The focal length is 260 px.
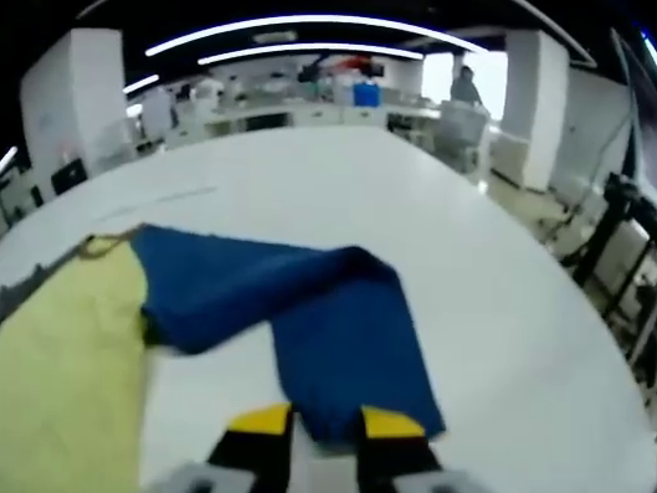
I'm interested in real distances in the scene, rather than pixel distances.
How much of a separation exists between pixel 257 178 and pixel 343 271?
0.296 meters

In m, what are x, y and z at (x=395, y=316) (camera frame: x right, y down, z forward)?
(0.046, 0.047, 0.171)

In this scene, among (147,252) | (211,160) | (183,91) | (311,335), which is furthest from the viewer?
(183,91)

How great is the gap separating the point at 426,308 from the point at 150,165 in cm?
87.7

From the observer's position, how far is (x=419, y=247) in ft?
0.813

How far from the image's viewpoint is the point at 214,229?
0.286 meters

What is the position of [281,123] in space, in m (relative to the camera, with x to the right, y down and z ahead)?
(-0.555, -1.531, 2.927)

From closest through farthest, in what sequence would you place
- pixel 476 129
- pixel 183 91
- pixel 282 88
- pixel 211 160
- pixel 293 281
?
pixel 293 281 < pixel 211 160 < pixel 476 129 < pixel 183 91 < pixel 282 88

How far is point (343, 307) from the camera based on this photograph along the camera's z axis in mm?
177

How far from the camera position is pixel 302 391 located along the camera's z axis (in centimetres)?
12.5

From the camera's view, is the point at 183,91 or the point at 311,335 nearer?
the point at 311,335

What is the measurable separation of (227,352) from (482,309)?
193 mm

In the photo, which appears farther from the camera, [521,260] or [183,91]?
[183,91]

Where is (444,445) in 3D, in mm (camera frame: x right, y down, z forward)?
(63, 101, 98)

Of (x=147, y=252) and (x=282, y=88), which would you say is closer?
(x=147, y=252)

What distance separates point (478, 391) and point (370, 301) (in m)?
0.099

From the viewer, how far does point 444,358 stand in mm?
145

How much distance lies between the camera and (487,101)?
388.5cm

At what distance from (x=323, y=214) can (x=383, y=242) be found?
8.5 centimetres

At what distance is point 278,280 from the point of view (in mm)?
184

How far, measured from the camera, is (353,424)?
0.349ft

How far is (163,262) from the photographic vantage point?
228 mm

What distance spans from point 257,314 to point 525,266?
27.4cm
